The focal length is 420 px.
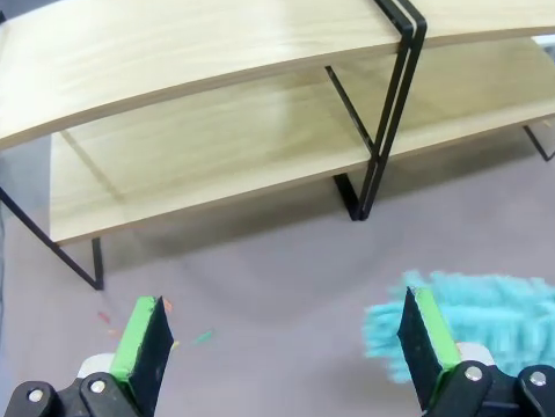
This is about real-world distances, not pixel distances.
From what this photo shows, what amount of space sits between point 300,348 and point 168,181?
0.279m

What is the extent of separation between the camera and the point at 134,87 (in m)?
0.317

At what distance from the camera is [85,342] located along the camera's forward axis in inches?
21.65

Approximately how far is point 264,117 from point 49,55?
0.277m

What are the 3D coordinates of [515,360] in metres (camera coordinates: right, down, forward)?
(0.174, 0.113, 0.261)

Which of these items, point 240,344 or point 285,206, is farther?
point 285,206

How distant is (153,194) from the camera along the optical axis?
0.477 m

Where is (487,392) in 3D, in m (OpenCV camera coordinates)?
(0.049, 0.043, 0.084)

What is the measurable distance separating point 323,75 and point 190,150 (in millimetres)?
216

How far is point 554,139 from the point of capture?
2.287ft

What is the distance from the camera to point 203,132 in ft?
1.705

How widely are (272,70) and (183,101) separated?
0.835 ft

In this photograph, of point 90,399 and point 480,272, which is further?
point 480,272

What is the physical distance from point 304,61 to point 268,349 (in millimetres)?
380

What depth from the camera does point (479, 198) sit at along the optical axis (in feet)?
2.115

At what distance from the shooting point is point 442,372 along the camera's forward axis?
0.094 m

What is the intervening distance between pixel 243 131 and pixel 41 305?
0.415 m

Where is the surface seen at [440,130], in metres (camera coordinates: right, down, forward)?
(0.212, -0.100, 0.512)

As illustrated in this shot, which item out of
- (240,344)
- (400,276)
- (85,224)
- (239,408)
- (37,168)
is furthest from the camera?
(37,168)

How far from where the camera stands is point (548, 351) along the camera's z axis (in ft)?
0.812

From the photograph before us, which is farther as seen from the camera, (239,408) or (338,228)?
(338,228)

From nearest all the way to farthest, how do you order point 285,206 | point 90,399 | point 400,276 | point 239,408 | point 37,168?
point 90,399, point 239,408, point 400,276, point 285,206, point 37,168

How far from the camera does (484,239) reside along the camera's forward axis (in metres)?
0.611
